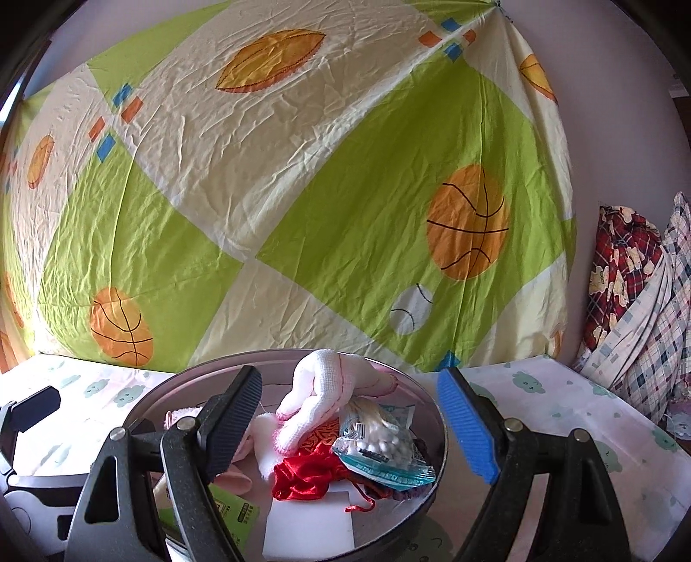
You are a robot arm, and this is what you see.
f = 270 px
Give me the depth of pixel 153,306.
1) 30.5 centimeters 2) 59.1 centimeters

1)

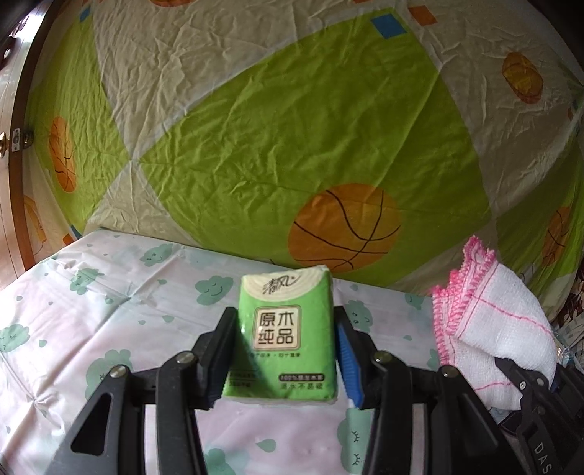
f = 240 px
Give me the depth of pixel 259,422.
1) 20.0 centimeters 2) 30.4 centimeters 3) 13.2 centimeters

3)

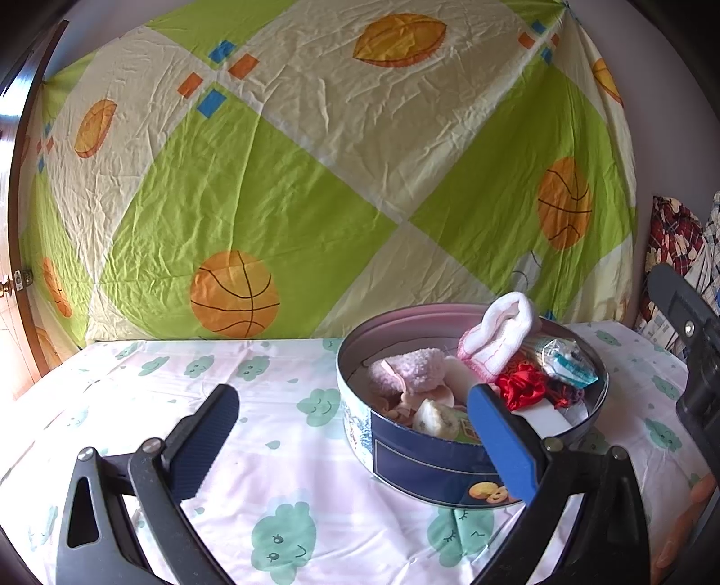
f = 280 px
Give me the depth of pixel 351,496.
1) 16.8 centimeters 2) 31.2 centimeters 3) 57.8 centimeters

1)

